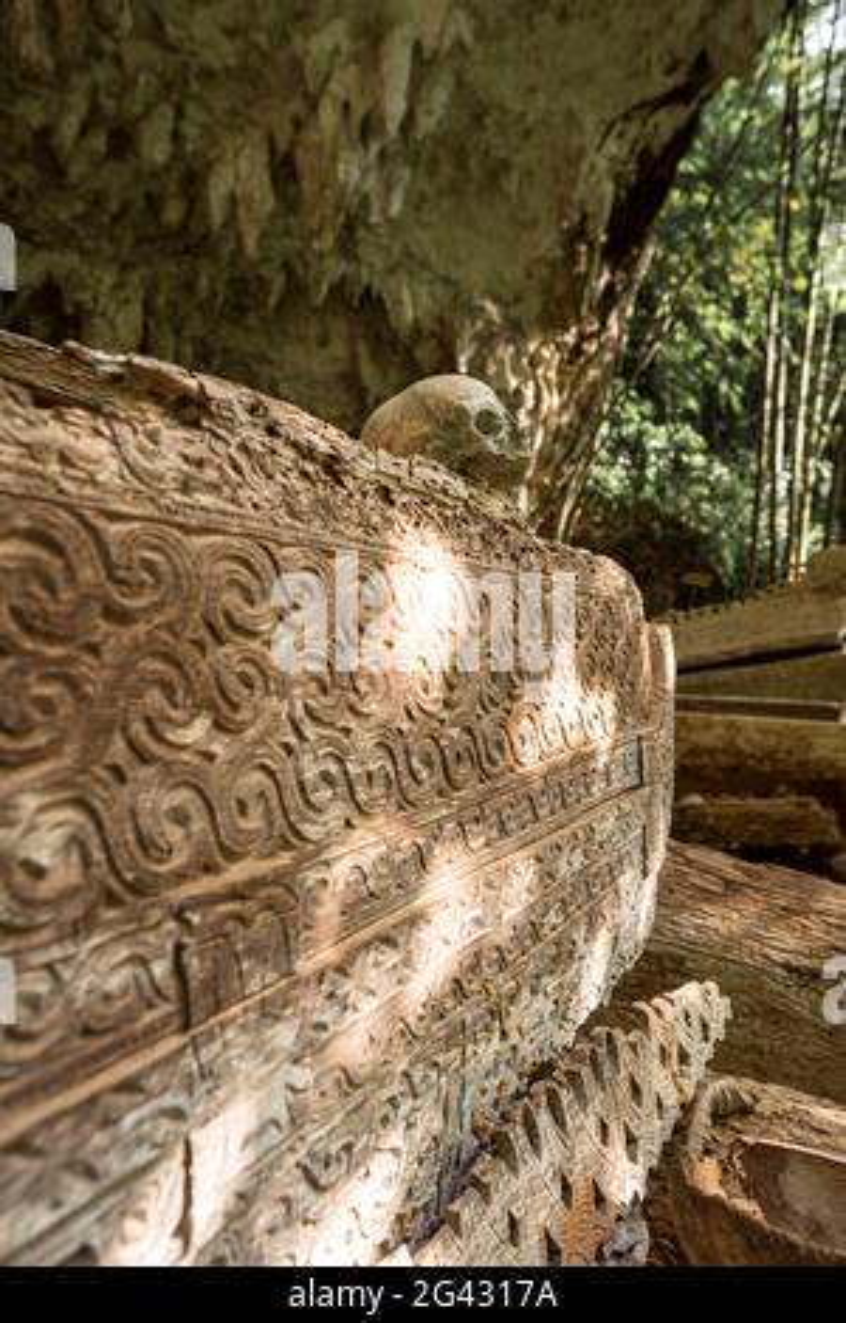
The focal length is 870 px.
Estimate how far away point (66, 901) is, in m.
0.45
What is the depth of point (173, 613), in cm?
50.6
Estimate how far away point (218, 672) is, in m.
0.53
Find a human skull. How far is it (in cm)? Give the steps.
Location: (452, 430)
Edges: (379, 407), (525, 452)
Size in the image = √((525 - 379)² + (452 - 407)²) = 153 px
Physical size ≈ 16.5 cm
Depth = focal length · physical size / size in the image = 870 · 16.5 / 153 = 93.8 cm
